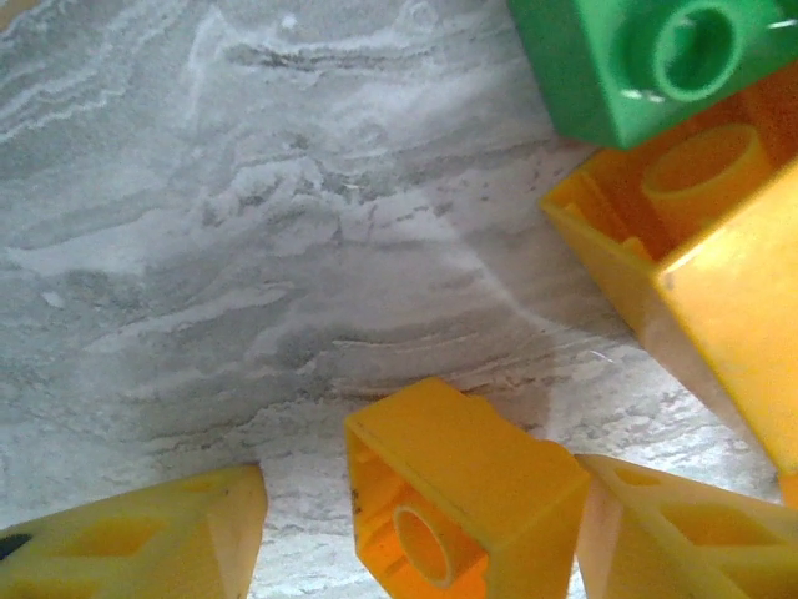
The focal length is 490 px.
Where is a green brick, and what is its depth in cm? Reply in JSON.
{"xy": [624, 63], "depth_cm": 5.0}
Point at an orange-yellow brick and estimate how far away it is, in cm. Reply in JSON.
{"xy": [461, 499], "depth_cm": 6.1}
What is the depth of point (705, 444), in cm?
10.1
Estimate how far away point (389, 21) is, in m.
0.063
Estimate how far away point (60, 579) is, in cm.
5.8
